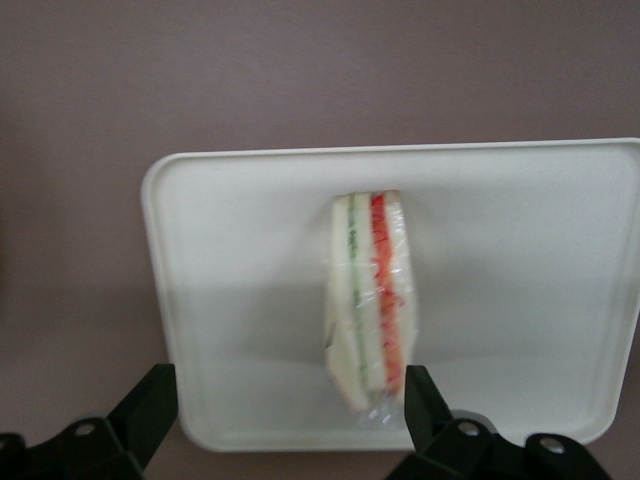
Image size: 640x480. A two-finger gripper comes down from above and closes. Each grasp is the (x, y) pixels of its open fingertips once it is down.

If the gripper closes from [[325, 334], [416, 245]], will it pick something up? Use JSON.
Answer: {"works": false, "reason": "finger_hits_object"}

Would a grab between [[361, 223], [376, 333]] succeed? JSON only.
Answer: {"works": false, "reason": "finger_hits_object"}

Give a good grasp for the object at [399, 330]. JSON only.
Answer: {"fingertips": [[312, 296], [426, 296]]}

